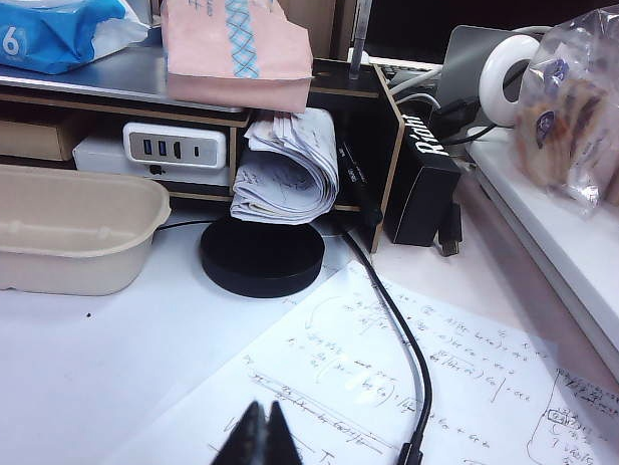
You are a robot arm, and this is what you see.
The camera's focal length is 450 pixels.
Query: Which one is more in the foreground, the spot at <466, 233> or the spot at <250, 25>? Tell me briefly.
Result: Closer: the spot at <250, 25>
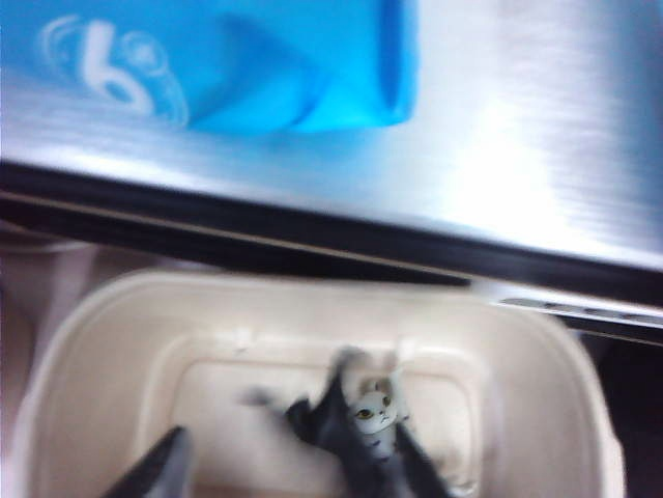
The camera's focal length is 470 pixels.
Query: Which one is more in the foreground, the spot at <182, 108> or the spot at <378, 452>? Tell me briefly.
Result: Closer: the spot at <182, 108>
